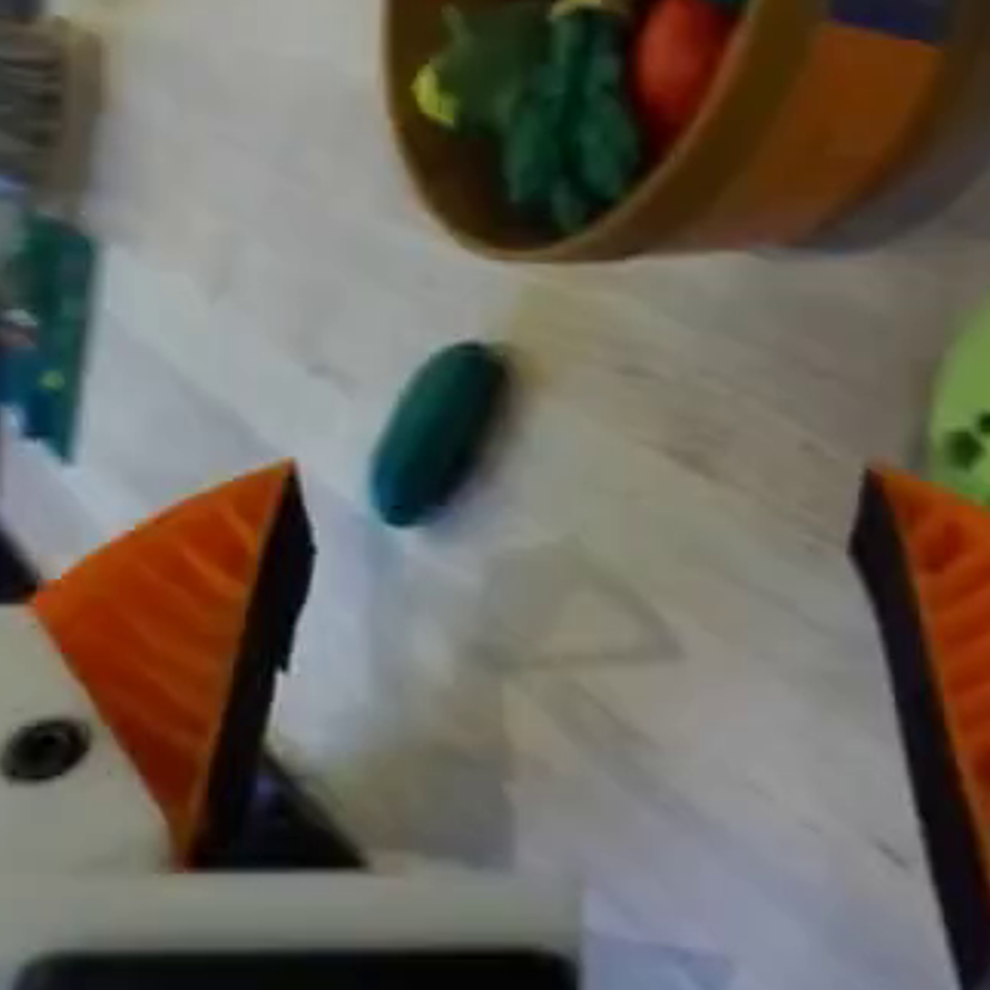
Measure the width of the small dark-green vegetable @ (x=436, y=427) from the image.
roughly 4.1cm

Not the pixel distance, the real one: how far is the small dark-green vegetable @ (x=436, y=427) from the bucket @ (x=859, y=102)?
Approximately 21.8cm.

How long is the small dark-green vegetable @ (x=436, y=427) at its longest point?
It comes to about 8.1cm.

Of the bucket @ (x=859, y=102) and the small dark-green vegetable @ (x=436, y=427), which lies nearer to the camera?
The bucket sits closer.

